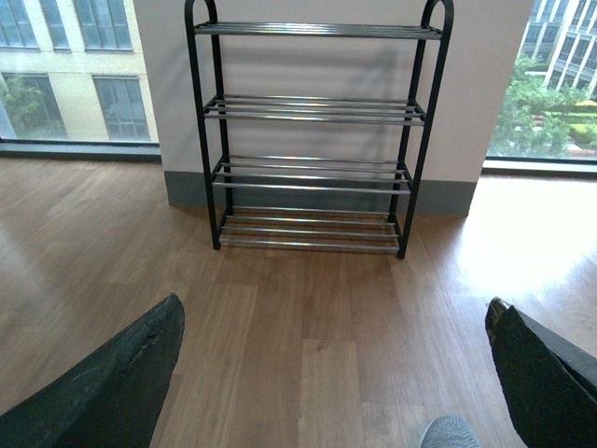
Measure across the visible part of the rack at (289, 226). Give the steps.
True span ≈ 51.8 cm
Edge pixels: (199, 129), (431, 129)
Span in the image = 431 - 199 = 232 px
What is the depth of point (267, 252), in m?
0.951
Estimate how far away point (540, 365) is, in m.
0.078
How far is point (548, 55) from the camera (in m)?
1.264
